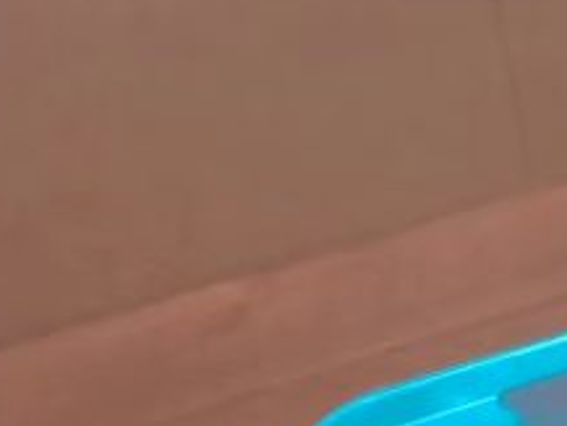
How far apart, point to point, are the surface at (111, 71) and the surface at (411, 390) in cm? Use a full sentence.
Taking depth into account, the surface at (111, 71) and the surface at (411, 390) are 30 centimetres apart.

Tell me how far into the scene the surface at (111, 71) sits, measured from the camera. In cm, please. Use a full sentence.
The surface at (111, 71) is at a depth of 58 centimetres.

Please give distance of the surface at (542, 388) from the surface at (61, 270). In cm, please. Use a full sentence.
The vector from the surface at (542, 388) to the surface at (61, 270) has a length of 37 centimetres.

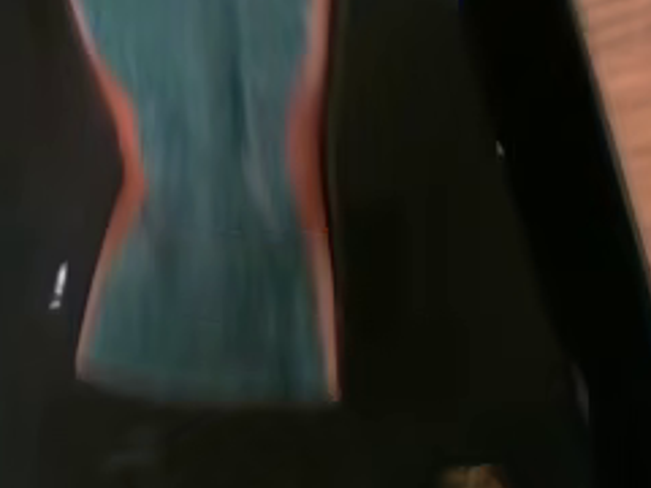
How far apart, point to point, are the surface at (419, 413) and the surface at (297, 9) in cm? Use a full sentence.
Taking depth into account, the surface at (419, 413) and the surface at (297, 9) are 9 centimetres apart.

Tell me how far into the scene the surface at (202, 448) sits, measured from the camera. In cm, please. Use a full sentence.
The surface at (202, 448) is at a depth of 20 centimetres.

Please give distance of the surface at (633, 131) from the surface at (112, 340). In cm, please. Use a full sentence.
The vector from the surface at (633, 131) to the surface at (112, 340) has a length of 12 centimetres.

